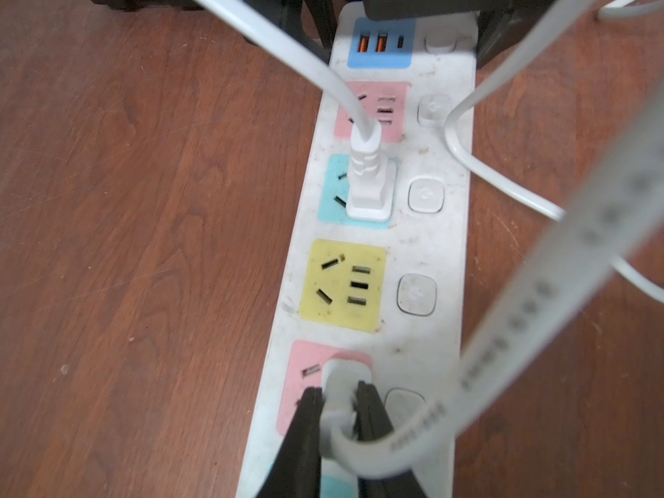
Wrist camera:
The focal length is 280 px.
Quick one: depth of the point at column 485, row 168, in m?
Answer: It's roughly 0.139 m from the lens.
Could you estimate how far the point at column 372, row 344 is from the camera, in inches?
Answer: The depth is 4.4 in.
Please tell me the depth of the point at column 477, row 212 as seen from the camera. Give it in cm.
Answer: Estimated at 14.4 cm.
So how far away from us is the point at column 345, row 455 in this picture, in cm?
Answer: I'd estimate 7.1 cm.
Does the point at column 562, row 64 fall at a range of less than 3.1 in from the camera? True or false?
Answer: false
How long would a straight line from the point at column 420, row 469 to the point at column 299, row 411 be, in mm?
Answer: About 48 mm.
